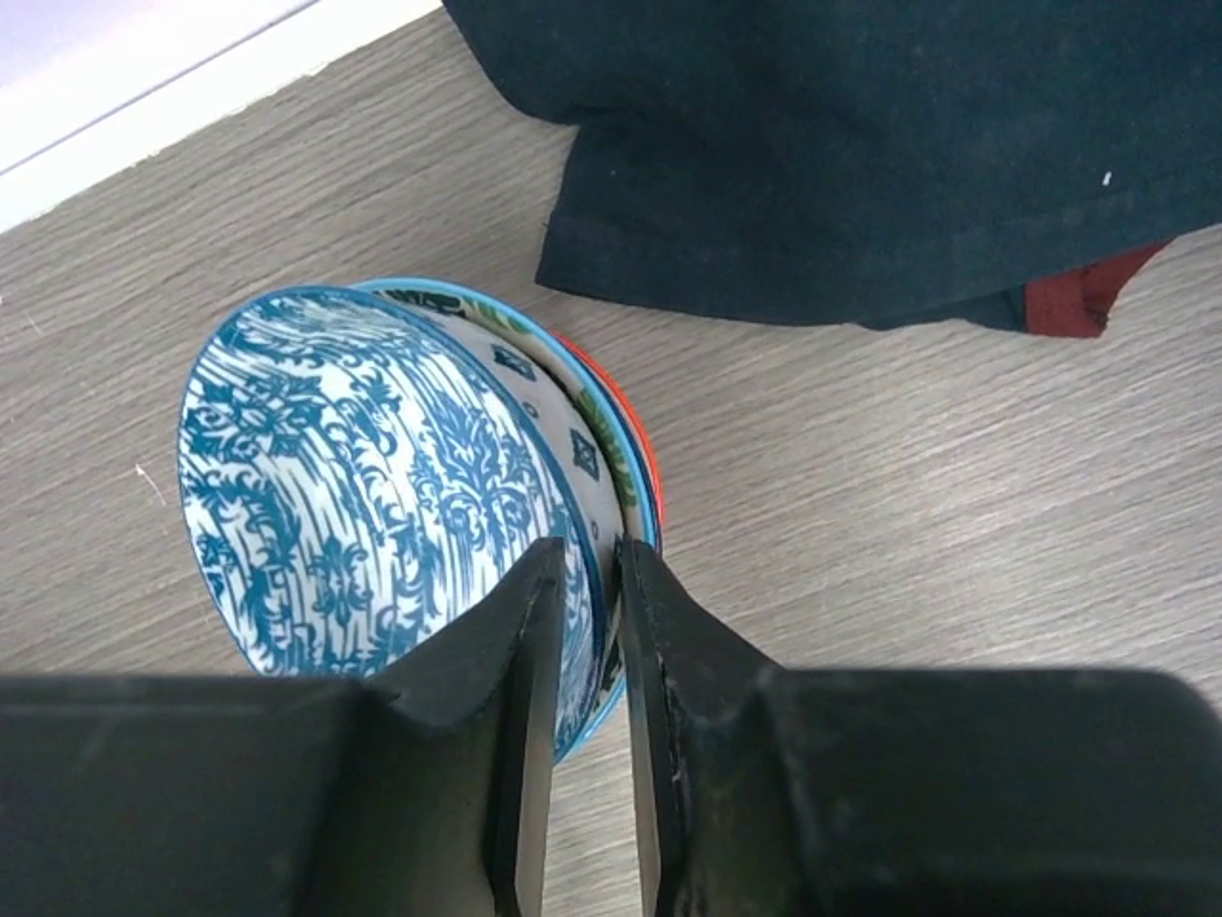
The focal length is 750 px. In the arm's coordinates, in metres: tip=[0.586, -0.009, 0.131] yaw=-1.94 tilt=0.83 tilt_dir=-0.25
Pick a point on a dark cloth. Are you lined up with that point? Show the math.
Dark cloth: pixel (881, 163)
Going straight down, the gripper lands at: (589, 556)
Offset right in the picture ≈ 0.067 m
Offset up in the picture ≈ 0.095 m
Picture right, in the arm's axes = (cos(yaw), sin(yaw)) = (cos(-1.94), sin(-1.94)) = (-0.361, -0.933)
Picture up, in the arm's axes = (-sin(yaw), cos(yaw)) = (0.933, -0.361)
Move = offset right · picture right + offset up · picture up = 0.067 · (-0.361, -0.933) + 0.095 · (0.933, -0.361) = (0.064, -0.097) m
New position = tip + move = (0.586, -0.009) + (0.064, -0.097) = (0.650, -0.106) m
Length of the move = √(0.064² + (-0.097)²) = 0.116 m
Lined up (within 0.02 m)? 0.116 ≥ 0.02, so no
